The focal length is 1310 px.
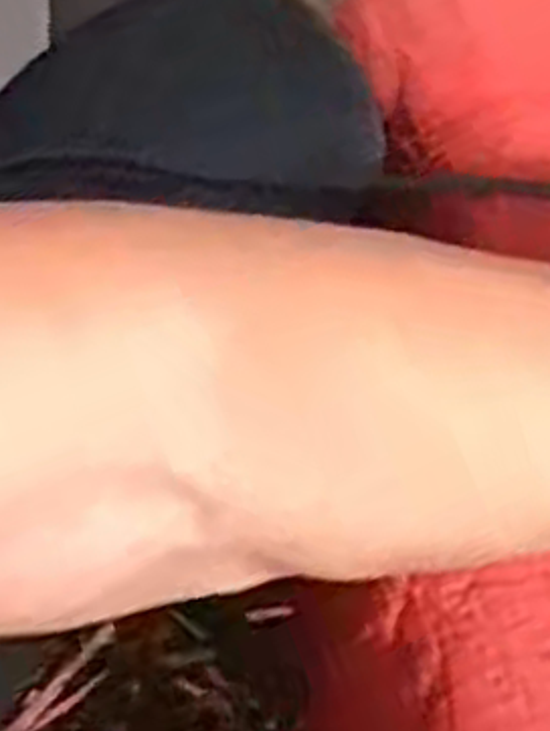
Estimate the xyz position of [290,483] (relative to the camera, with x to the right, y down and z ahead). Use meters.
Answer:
(0.003, 0.022, 0.245)

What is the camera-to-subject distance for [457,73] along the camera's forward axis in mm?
426

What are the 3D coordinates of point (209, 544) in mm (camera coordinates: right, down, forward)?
(-12, 33, 248)

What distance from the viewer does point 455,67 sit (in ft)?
1.400

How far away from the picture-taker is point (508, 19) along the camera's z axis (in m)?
0.441

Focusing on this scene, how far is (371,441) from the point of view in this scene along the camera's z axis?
251 mm

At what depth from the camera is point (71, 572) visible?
0.780 ft

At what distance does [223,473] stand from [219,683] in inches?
21.06

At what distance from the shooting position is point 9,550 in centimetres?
22.3

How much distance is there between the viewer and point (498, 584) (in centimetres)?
36.2

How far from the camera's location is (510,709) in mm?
349

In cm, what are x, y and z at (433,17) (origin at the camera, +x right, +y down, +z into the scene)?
(5.4, -12.0, 44.0)

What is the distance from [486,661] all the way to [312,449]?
135 millimetres

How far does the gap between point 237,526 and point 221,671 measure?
20.61 inches

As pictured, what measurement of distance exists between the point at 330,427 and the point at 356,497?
0.015 metres

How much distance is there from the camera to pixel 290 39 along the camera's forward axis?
1.357 ft
